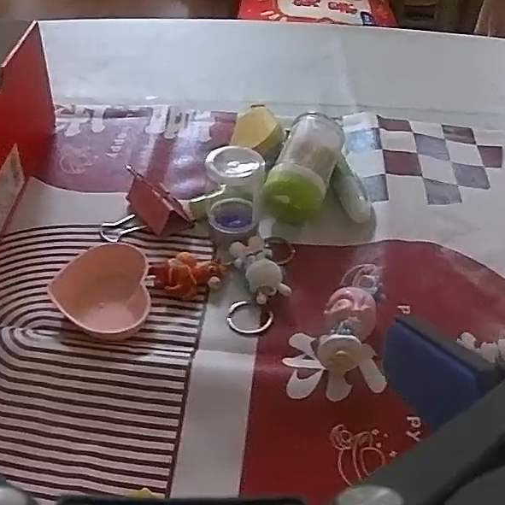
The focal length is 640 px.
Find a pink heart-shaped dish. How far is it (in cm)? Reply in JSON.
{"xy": [104, 292], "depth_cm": 42.3}
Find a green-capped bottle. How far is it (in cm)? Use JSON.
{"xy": [305, 171], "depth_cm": 46.3}
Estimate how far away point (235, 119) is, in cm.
59.6
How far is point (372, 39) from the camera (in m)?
0.725
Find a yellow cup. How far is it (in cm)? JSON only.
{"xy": [260, 128], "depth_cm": 53.5}
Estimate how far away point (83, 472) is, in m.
0.324
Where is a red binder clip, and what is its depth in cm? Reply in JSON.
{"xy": [157, 202], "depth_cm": 47.4}
